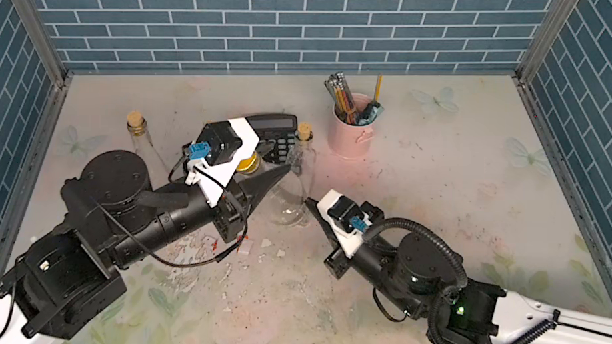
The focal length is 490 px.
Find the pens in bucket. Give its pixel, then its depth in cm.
(336, 84), 97.0 cm
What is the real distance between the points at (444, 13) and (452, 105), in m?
0.22
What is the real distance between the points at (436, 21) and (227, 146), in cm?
87.3
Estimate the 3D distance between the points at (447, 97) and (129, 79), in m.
0.79
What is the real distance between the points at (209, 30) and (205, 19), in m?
0.04
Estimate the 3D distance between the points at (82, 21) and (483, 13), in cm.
93.8
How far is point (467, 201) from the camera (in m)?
1.01
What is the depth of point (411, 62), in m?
1.25
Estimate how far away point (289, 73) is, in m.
1.27
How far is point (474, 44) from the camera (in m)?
1.22
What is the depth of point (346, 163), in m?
1.07
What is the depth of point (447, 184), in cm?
103.6
